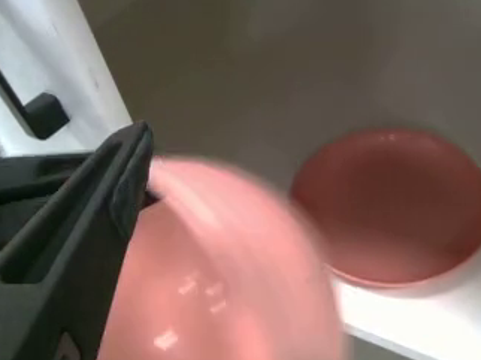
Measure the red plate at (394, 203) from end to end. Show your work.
Actual size ≈ 13.6 cm
Opposite edges: (327, 242), (471, 159)
Size in the image = √((471 - 327)² + (242 - 159)²) = 166 px
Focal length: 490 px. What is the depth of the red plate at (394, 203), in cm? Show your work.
Depth = focal length × actual size / size in the image = 490 × 13.6 / 166 = 40.1 cm
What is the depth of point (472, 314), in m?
0.327
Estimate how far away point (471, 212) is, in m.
0.368
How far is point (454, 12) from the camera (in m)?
0.536
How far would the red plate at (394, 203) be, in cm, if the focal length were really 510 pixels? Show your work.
Depth = focal length × actual size / size in the image = 510 × 13.6 / 166 = 41.8 cm
